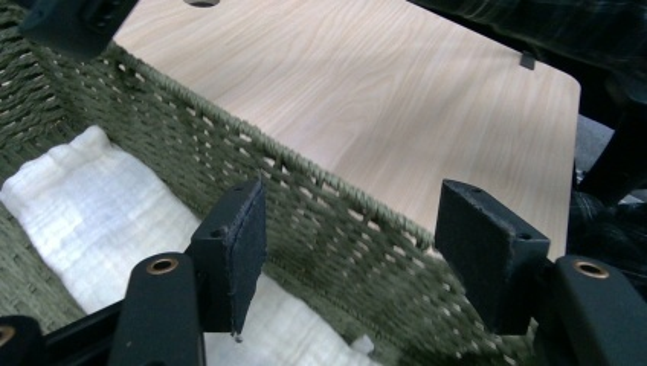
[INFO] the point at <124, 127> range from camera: 23.5 centimetres
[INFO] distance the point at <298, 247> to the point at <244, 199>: 13.2 centimetres
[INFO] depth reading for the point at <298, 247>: 21.3 centimetres
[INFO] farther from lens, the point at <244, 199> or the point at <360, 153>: the point at <360, 153>
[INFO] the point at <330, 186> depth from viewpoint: 15.8 centimetres
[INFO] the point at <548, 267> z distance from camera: 7.1 centimetres
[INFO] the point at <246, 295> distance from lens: 8.1 centimetres
